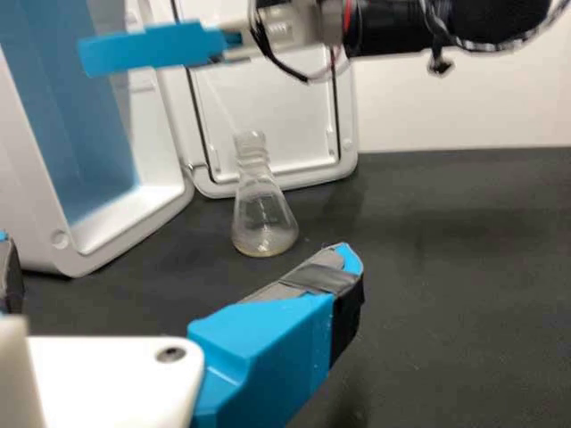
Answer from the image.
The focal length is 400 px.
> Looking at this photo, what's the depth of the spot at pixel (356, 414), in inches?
about 10 inches
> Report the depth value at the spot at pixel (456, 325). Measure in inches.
about 12 inches
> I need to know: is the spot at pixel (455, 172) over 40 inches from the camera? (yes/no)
no
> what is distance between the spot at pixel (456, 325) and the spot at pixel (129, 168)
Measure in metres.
about 0.52 metres
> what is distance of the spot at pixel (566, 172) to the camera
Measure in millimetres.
about 556 millimetres
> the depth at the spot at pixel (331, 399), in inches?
about 10 inches
